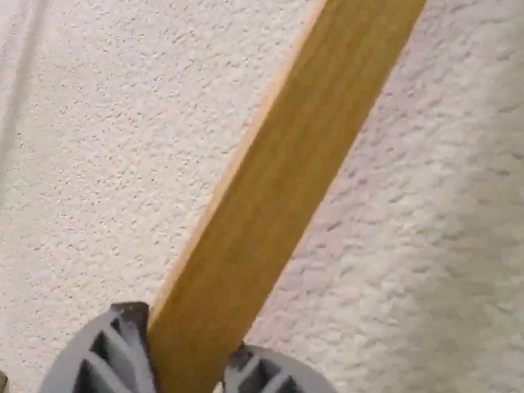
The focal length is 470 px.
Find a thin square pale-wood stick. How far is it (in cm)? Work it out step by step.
Pixel: (359, 55)
Endpoints: (292, 50), (378, 96)
Span in the image = sqrt((378 - 292)^2 + (96 - 50)^2) = 98 px
Real span: about 2.1 cm
Depth = focal length * real span / span in the image = 470 * 2.1 / 98 = 10.1 cm
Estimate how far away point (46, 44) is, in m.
0.348
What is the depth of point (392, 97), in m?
0.133
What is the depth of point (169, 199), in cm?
20.1
